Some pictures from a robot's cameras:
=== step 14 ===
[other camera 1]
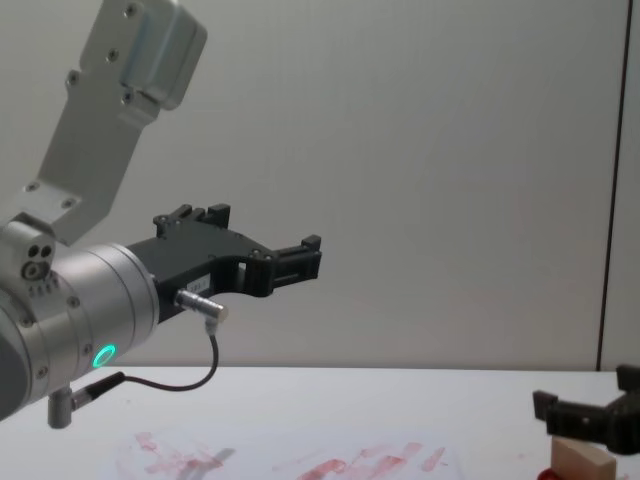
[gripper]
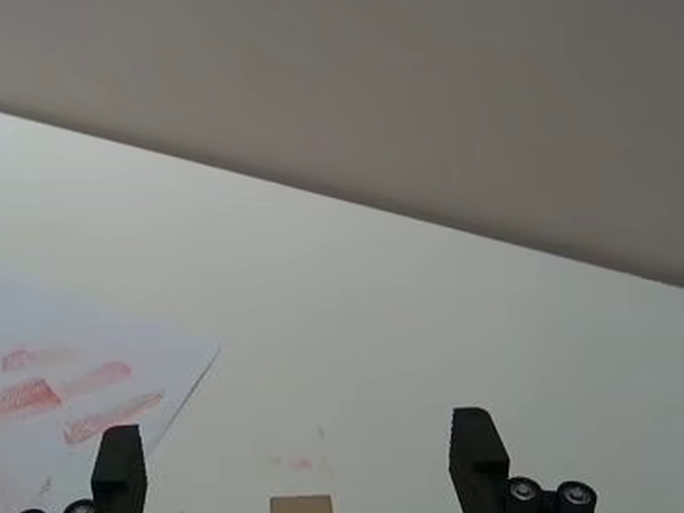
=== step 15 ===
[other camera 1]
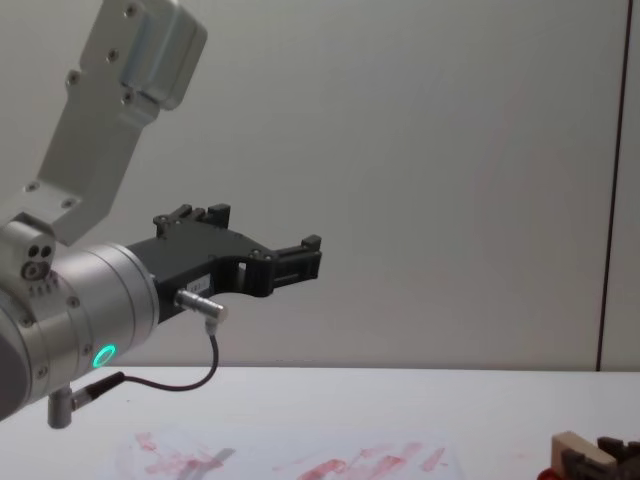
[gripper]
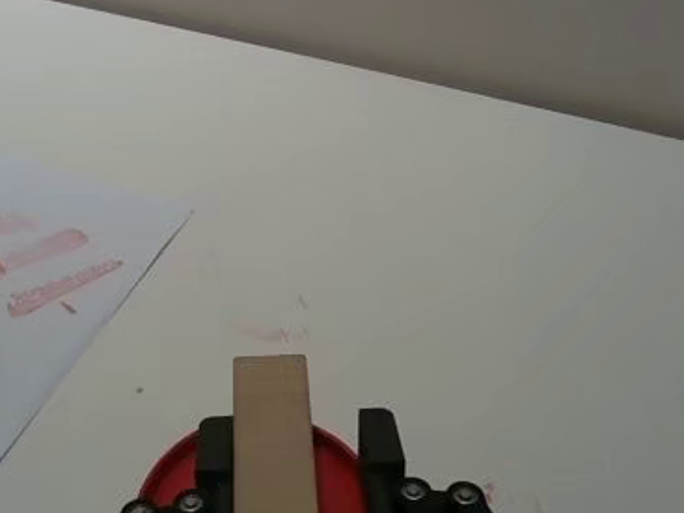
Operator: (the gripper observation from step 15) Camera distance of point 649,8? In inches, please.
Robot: Roughly 13.8 inches from the viewpoint.
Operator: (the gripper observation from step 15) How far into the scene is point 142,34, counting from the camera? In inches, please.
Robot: 15.2 inches.
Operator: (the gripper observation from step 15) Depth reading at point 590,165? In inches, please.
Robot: Close to 13.0 inches.
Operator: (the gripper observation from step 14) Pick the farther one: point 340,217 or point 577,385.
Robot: Point 340,217 is further.
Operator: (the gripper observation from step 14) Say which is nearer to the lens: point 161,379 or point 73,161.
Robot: I'd say point 161,379.
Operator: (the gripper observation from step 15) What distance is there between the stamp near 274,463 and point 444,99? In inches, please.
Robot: ~9.8 inches
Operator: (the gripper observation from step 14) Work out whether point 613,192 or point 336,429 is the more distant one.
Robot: My answer is point 613,192.
